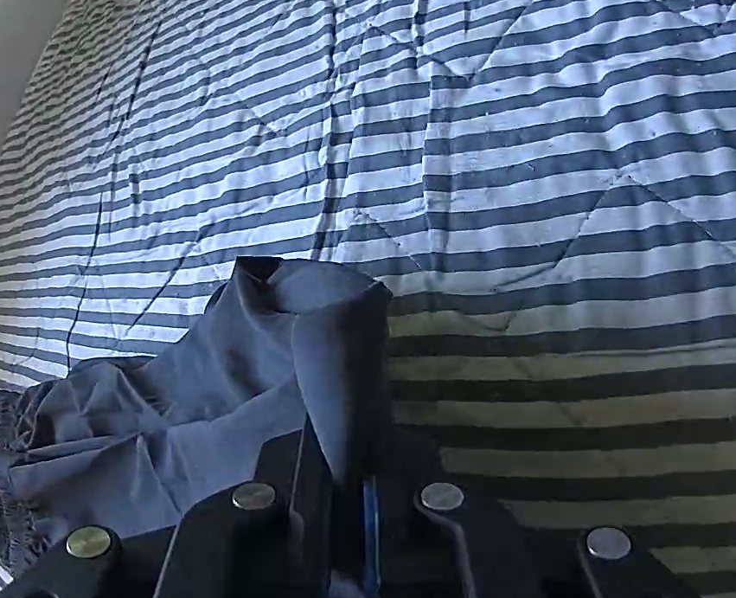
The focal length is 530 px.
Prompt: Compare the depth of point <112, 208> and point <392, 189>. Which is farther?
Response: point <112, 208>

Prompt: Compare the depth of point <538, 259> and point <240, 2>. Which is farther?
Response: point <240, 2>

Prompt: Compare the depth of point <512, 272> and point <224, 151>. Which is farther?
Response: point <224, 151>

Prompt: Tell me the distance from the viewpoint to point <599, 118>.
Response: 0.242 m

